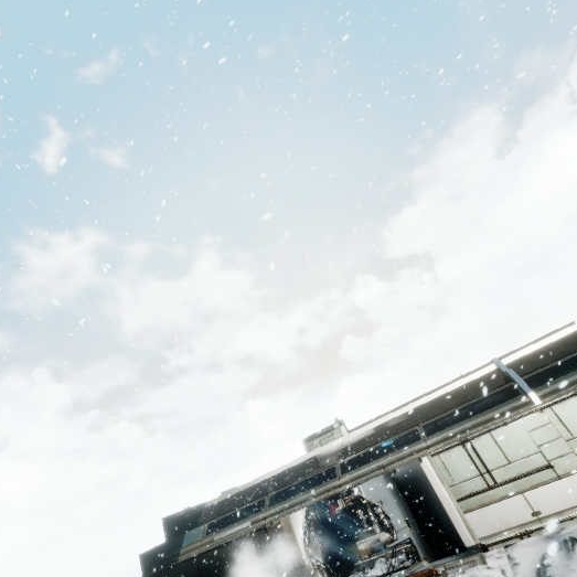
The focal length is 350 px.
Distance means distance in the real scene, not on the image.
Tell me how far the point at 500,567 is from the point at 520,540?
1269 millimetres

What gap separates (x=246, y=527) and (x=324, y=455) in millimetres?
4482

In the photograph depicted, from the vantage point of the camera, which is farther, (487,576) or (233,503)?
(233,503)

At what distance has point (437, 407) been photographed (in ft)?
47.6

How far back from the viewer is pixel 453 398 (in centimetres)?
1444

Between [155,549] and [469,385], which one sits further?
[155,549]

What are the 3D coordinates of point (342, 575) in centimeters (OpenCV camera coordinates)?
(231, 1269, 1533)

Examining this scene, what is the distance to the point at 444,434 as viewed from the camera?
41.2 ft

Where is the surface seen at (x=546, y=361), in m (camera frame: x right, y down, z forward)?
(9.24, 2.71, 13.29)

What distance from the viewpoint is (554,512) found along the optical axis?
10385 millimetres

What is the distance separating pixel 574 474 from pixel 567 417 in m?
1.56

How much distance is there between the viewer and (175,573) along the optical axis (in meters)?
14.7

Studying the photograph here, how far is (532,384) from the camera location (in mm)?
17198

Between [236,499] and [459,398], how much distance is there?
37.9 ft

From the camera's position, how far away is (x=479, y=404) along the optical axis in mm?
19803

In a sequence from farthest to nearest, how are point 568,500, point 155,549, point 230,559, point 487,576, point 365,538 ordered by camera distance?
point 365,538
point 155,549
point 230,559
point 568,500
point 487,576

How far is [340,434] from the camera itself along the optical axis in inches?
747

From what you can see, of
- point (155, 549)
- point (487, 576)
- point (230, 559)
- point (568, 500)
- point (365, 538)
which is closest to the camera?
point (487, 576)

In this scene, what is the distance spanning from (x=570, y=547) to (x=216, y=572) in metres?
12.4

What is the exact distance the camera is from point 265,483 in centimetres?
1686

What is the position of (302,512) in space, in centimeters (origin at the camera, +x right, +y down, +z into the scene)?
(47, 822, 1266)

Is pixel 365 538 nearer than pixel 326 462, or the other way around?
pixel 326 462

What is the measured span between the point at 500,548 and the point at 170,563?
13385 mm
